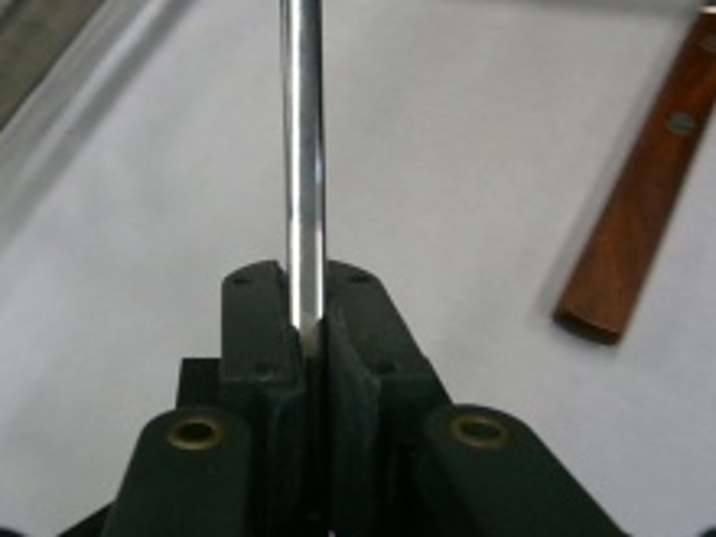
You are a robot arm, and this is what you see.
Q1. what depth is point x=291, y=372 at
A1. Roughly 0.081 m.

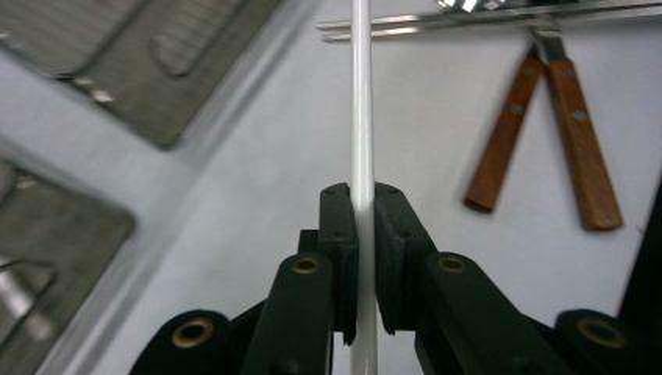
Q2. what depth is point x=116, y=75 at
A2. Roughly 0.148 m.

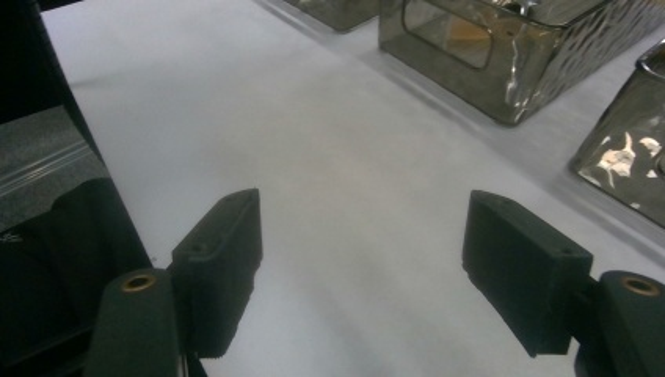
Q3. what depth is point x=449, y=82 at
A3. Roughly 0.270 m.

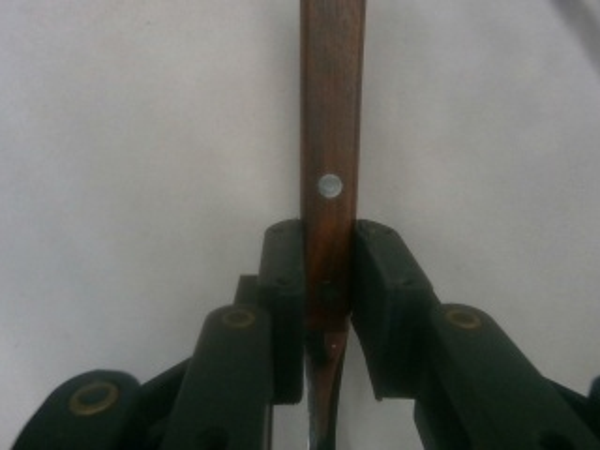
Q4. what depth is the fork at x=330, y=141 at
A4. Roughly 0.081 m.

